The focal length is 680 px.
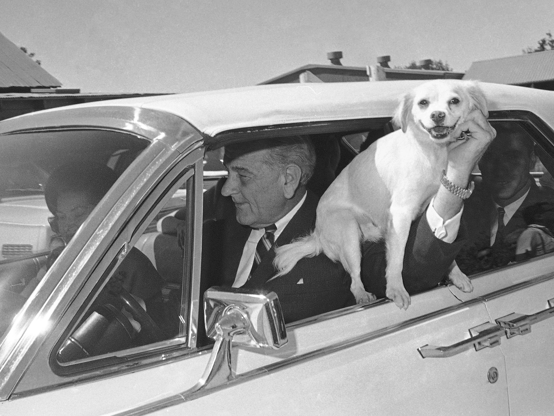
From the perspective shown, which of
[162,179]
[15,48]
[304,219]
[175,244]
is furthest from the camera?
[15,48]

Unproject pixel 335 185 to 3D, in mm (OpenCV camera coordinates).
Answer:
(203, -79, 2342)

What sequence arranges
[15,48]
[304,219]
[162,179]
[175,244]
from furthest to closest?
[15,48]
[304,219]
[175,244]
[162,179]

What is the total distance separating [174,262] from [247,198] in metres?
0.58

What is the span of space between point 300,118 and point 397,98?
430mm

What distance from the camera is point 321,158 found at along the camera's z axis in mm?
2760

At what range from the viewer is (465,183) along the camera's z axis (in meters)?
2.05

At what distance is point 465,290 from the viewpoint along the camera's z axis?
2120mm

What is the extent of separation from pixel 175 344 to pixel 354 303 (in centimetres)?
76

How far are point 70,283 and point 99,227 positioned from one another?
0.14 m

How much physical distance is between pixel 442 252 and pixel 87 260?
1.09 m

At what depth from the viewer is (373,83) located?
232 centimetres

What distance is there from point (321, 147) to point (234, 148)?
1.34ft

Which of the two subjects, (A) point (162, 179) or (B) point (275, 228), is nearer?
(A) point (162, 179)

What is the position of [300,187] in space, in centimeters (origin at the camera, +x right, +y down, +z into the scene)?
(9, -8, 261)

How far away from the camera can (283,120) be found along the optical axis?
6.17ft

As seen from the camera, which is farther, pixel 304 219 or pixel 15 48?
pixel 15 48

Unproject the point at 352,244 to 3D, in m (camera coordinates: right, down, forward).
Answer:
(0.25, 0.12, 2.23)

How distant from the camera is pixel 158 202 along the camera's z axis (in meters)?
1.59

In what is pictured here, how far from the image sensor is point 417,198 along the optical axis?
2.14 metres

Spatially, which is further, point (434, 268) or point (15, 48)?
point (15, 48)

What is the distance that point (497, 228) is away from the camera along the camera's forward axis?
2338 mm

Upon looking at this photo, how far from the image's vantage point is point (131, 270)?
5.57 ft
